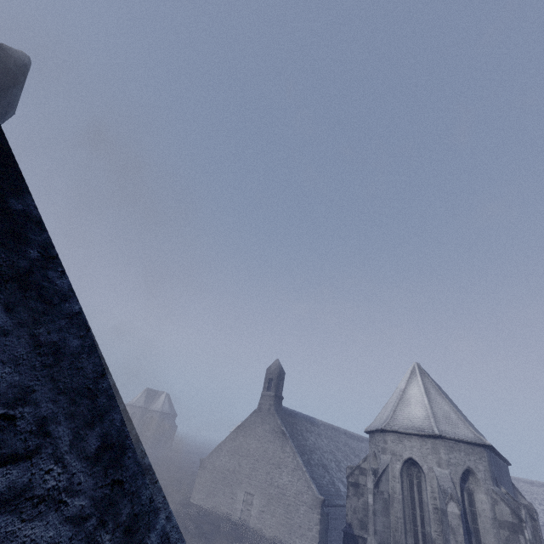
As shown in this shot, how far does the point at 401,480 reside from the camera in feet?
46.7

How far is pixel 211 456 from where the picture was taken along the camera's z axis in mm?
26453

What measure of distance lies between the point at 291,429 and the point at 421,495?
41.8 feet

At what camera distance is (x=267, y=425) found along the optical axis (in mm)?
24609

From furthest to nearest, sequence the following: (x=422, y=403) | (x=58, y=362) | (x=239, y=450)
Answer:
(x=239, y=450) → (x=422, y=403) → (x=58, y=362)

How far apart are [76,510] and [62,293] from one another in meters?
1.01

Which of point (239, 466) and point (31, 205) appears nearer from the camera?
point (31, 205)

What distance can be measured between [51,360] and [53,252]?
574mm

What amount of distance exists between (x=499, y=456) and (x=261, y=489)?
16.9m

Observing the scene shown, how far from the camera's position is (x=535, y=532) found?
13594 millimetres

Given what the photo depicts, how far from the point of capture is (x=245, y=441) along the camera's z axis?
82.5 ft

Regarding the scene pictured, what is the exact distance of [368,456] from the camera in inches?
674

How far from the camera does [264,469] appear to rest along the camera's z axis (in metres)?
22.5

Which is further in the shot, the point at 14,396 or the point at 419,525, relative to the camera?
the point at 419,525

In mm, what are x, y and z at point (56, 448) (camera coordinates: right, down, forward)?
(-970, 794, 1225)

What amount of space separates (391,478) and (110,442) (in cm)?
1790

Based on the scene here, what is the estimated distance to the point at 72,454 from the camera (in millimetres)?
1259

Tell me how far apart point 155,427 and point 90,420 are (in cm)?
7720

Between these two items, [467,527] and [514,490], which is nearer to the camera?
[467,527]

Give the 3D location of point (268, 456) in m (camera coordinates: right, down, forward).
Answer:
(-0.32, 15.59, 22.94)

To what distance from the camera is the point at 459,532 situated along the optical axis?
11.5m

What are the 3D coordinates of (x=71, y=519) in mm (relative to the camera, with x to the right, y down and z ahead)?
(-884, 1094, 1201)

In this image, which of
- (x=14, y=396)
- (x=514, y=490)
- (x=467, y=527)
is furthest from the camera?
(x=514, y=490)
